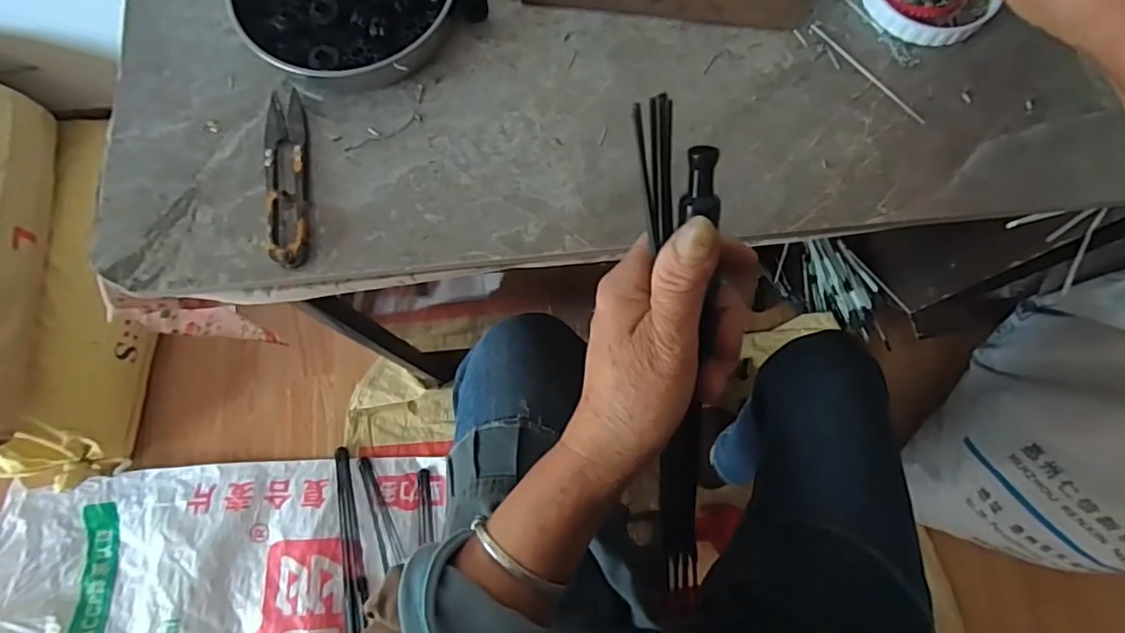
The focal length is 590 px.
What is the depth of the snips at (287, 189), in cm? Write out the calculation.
Edge pixels: (291, 90), (293, 269)
Actual span ≈ 10.8 cm
Span in the image = √((293 - 291)² + (269 - 90)²) = 179 px
Depth = focal length · actual span / span in the image = 590 · 10.8 / 179 = 35.6 cm
